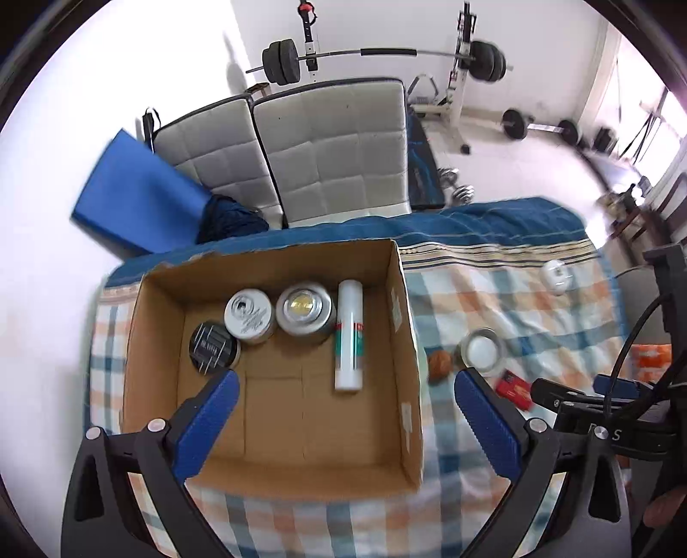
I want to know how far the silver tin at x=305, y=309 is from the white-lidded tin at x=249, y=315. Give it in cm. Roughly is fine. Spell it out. eight centimetres
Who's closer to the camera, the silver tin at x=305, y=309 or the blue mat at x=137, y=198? the silver tin
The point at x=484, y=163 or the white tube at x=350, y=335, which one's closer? the white tube at x=350, y=335
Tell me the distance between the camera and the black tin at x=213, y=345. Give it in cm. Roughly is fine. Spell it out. thirty-two centimetres
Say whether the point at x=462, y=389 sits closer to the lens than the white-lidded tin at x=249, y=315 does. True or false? true
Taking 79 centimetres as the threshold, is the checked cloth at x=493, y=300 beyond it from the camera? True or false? false
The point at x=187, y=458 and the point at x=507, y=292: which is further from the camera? the point at x=507, y=292
